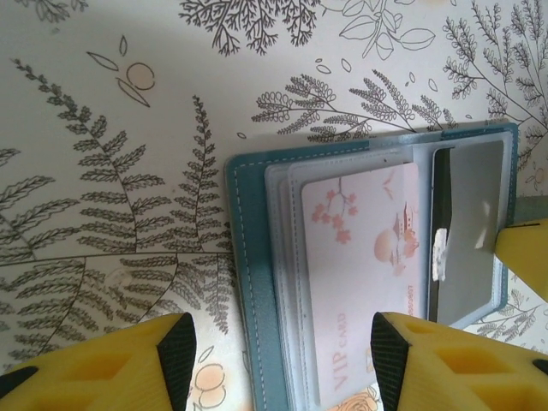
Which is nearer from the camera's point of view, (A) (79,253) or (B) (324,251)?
(A) (79,253)

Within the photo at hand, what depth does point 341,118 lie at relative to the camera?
12.5cm

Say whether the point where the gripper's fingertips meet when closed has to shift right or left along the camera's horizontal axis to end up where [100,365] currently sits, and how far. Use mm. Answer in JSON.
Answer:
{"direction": "left", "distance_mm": 40}

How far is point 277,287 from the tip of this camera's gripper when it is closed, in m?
0.018

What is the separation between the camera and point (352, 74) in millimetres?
124

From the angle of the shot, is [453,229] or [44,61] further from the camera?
[453,229]

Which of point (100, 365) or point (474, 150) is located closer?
point (100, 365)

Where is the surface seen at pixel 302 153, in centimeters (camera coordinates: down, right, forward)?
(-1.8, 0.9, 11.6)

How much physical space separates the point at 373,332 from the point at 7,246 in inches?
3.89

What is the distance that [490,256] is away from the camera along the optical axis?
170 mm

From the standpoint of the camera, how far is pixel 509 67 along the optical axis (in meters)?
0.167

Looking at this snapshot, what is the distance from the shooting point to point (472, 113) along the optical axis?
159 millimetres

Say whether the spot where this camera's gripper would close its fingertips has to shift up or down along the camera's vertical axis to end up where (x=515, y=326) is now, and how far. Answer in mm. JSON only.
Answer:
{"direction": "down", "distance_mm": 42}

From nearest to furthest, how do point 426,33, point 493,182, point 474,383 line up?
point 474,383 → point 426,33 → point 493,182

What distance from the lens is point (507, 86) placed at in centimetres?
16.9

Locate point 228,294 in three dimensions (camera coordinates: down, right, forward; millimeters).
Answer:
(30, -17, 114)

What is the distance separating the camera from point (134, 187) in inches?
3.77

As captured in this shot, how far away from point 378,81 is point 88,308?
0.127 meters

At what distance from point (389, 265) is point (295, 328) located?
0.044 metres

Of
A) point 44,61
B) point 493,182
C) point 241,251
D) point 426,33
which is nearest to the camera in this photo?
point 44,61

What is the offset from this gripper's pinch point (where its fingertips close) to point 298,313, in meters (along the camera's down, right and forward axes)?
(0.002, 0.005, 0.019)

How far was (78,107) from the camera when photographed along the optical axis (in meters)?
0.087

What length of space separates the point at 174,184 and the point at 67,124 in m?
0.031

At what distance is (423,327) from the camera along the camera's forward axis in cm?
7.9

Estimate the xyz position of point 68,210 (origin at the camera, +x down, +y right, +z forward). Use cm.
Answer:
(0.1, -5.6, 8.9)

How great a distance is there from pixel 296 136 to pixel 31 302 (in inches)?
3.66

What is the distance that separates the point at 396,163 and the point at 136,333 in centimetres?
10.2
